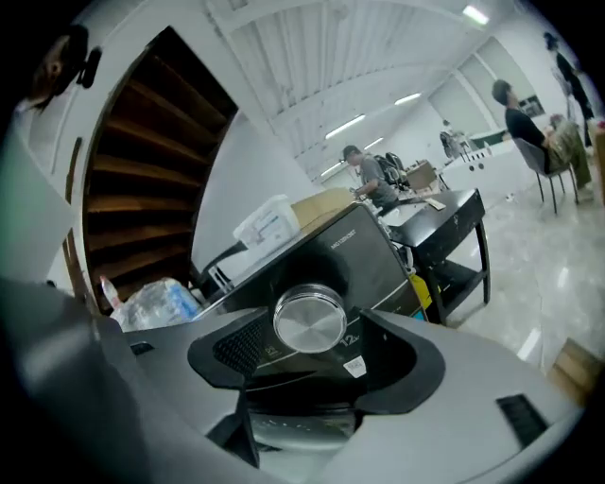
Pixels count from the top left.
**Question:** How far back from the lens is the surface at column 323, row 206? Give it in feet. No need to be exact.
**Answer:** 3 feet

**Question:** Give the pixel coordinates of a silver dial.
**Answer:** column 309, row 319

**Question:** I wonder if the surface at column 331, row 324 is further away from the camera than the surface at column 417, row 191. (yes/no)
**Answer:** No

